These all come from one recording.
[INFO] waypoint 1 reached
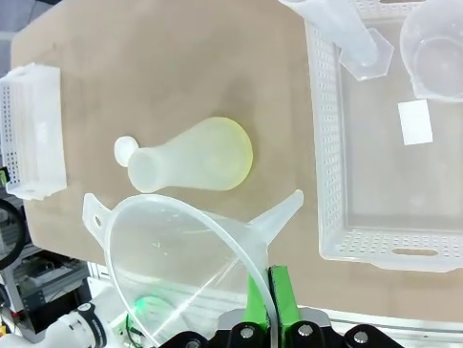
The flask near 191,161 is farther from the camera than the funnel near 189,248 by 20.5 centimetres.
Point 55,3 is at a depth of 195.1 centimetres.
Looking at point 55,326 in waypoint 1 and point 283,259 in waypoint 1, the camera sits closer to point 283,259 in waypoint 1.
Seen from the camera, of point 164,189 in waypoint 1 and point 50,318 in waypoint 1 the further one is point 50,318 in waypoint 1.
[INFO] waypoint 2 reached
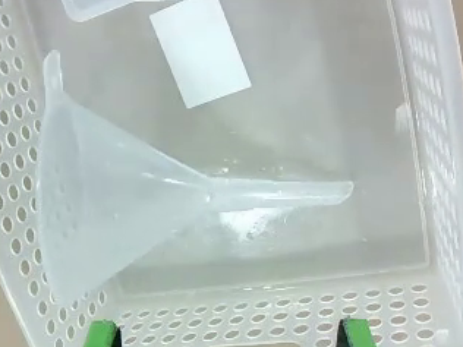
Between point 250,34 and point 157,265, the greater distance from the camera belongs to point 157,265.
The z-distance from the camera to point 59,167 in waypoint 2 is 28.7 centimetres.
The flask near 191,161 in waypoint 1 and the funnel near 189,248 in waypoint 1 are 21.4 centimetres apart.
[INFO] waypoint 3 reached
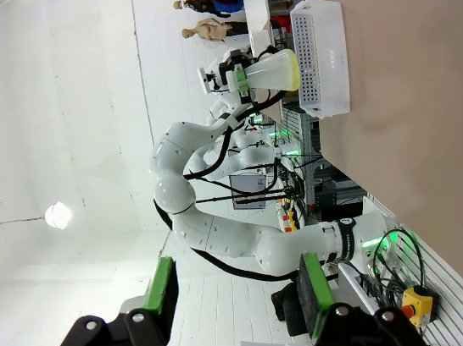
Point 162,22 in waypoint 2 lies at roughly 26.0 centimetres from the camera.
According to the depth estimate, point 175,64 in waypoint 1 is 52.1 centimetres from the camera.
